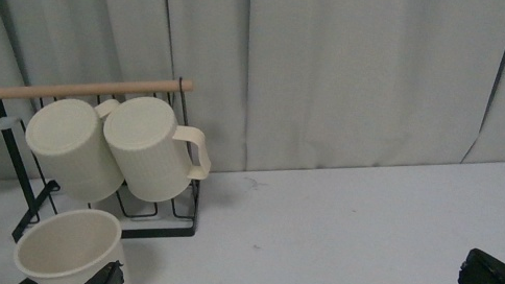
Question: is the cup seen at (144, 135) thinner than 2.3 in across
Return a boolean.
Answer: false

Question: Let me know the depth of the small white mug seen at (64, 134). Answer in inches. Reply in plain English.
Answer: Along the camera's viewing axis, the small white mug seen at (64, 134) is 16.5 in out.

